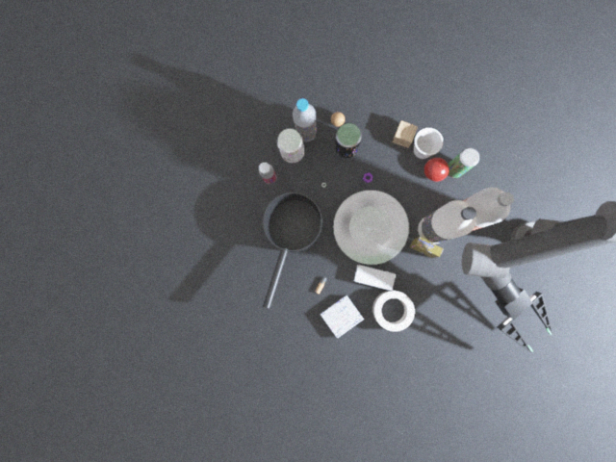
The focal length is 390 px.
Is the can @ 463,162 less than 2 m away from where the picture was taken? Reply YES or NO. YES.
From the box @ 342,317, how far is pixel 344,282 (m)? Around 0.10 m.
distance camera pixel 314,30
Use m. Around 1.29 m.
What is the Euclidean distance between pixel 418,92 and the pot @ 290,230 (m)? Around 0.60 m.
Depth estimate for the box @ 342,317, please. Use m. Around 1.15 m.
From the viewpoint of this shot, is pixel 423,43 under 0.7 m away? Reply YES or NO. NO.
